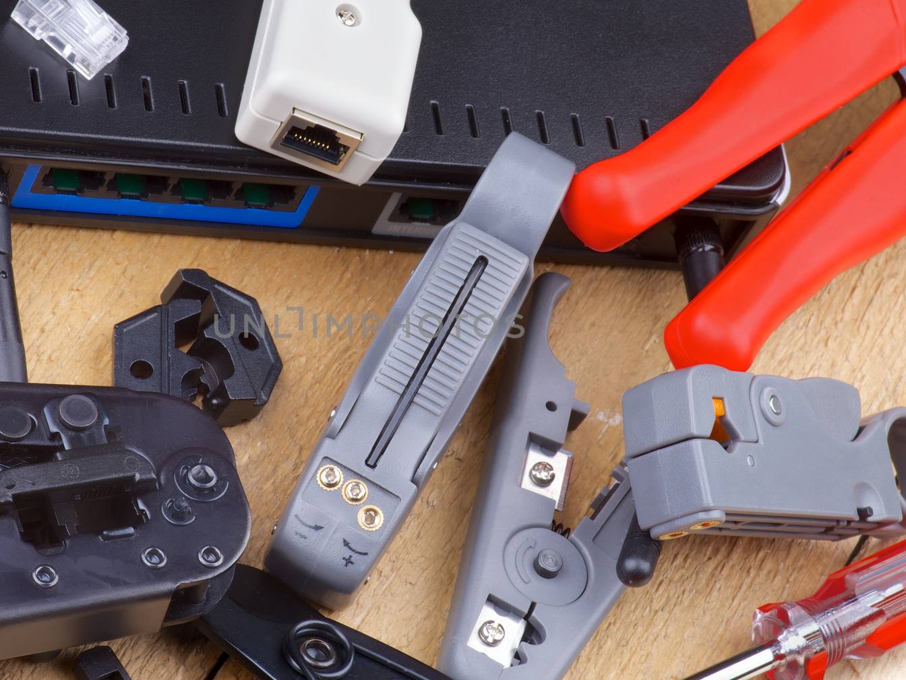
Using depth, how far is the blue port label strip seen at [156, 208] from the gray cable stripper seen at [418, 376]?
7.5 centimeters
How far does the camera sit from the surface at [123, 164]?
38.6 centimeters
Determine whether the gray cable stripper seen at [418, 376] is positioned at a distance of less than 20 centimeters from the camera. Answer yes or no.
no
